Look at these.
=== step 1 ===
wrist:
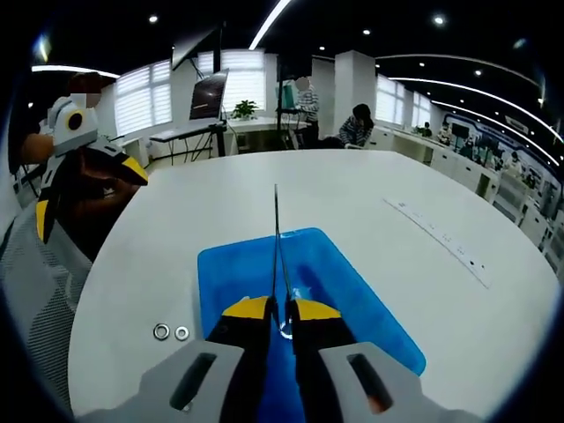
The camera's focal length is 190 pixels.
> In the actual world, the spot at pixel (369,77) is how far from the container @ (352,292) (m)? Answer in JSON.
{"result_m": 4.69}
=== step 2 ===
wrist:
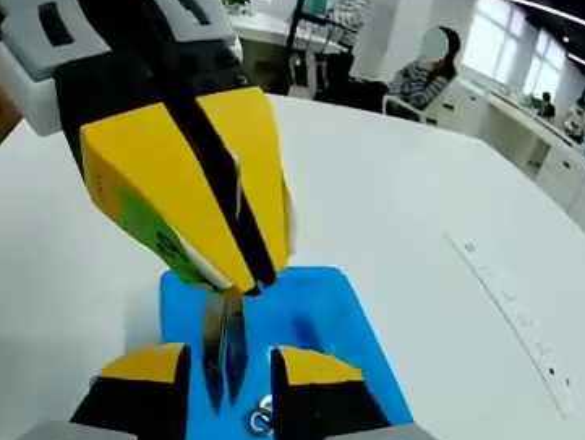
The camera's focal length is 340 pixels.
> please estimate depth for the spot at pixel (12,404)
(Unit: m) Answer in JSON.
{"result_m": 0.13}
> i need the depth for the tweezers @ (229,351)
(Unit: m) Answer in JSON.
{"result_m": 0.09}
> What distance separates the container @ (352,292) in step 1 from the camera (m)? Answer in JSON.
{"result_m": 0.14}
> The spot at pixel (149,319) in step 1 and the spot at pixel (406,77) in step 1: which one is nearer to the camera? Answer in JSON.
{"result": "spot at pixel (149,319) in step 1"}
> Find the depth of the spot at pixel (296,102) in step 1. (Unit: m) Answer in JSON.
{"result_m": 1.60}
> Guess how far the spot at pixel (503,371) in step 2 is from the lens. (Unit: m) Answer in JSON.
{"result_m": 0.26}
